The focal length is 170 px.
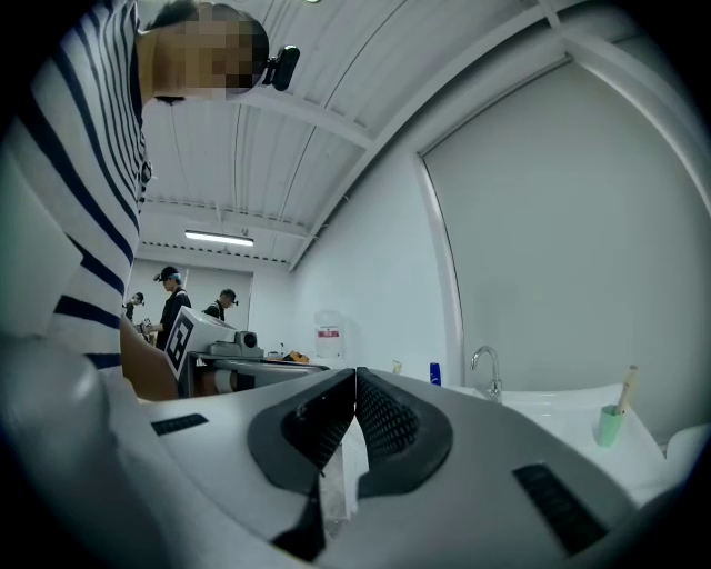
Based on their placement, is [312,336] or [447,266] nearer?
[447,266]

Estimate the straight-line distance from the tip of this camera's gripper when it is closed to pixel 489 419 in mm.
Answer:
86

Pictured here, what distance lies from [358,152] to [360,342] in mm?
1907

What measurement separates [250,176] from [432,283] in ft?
7.508

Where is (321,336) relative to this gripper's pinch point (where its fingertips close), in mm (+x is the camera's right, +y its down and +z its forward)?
(-312, 407, 1352)

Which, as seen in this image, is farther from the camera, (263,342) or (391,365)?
(263,342)

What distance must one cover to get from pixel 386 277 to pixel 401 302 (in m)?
0.244

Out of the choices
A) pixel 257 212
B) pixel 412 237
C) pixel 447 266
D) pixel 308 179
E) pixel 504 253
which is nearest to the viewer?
pixel 504 253

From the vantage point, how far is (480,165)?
784mm

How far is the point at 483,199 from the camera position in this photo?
0.782m

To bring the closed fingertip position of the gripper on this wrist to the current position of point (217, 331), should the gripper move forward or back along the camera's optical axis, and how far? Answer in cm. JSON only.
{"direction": "forward", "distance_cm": 4.3}

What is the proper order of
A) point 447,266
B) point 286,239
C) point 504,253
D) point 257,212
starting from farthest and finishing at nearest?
point 286,239
point 257,212
point 447,266
point 504,253

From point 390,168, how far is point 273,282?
11.993ft

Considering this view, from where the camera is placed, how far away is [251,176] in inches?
64.05

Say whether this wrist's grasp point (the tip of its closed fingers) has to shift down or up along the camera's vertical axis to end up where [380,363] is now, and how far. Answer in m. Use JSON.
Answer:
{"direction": "down", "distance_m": 0.515}

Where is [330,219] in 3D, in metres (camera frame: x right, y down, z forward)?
(-0.401, -0.995, 2.420)

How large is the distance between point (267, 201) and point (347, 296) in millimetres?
1826

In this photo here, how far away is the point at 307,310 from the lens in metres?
2.822

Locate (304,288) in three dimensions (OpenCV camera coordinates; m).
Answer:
(-0.996, 0.061, 3.124)

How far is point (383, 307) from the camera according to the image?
119.0 centimetres

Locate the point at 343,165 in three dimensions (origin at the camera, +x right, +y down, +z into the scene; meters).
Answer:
(-0.150, -1.367, 1.665)

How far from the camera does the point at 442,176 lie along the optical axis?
1.031 m

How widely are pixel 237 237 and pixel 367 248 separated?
7.235ft

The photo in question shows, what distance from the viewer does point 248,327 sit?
3394 mm

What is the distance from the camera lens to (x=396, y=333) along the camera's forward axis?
3.467 feet

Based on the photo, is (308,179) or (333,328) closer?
(333,328)

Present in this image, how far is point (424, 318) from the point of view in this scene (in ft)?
2.904
